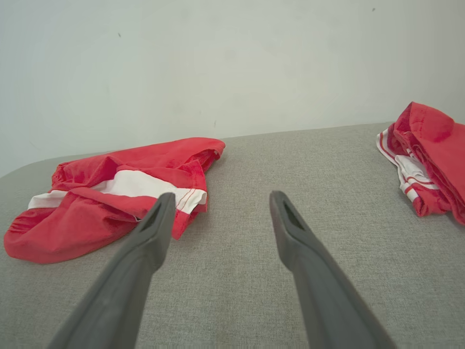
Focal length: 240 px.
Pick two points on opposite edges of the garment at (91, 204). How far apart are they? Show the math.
True size: about 25.3 cm
Edge pixels: (13, 220), (205, 183)
Size in pixels = sqrt((205 - 13)^2 + (220 - 183)^2) = 196 px
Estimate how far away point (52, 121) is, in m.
0.680
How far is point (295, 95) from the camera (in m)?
0.577
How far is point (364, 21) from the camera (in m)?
0.485
